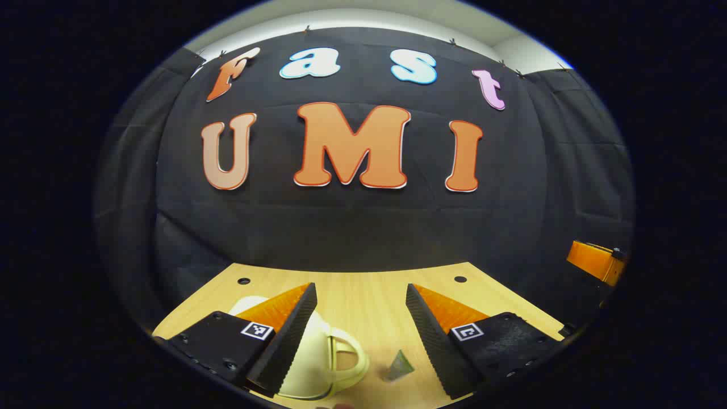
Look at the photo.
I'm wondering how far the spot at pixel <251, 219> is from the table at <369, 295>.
52.5 cm.

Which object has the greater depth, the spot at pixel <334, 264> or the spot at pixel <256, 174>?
The spot at pixel <334, 264>.

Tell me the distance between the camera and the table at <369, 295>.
55.2 cm.

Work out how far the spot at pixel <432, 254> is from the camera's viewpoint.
68.8 cm.

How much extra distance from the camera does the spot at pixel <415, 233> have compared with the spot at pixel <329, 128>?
14.8 cm.

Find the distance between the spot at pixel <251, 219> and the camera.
58.4 cm.

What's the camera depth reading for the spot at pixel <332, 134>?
51.7 cm.

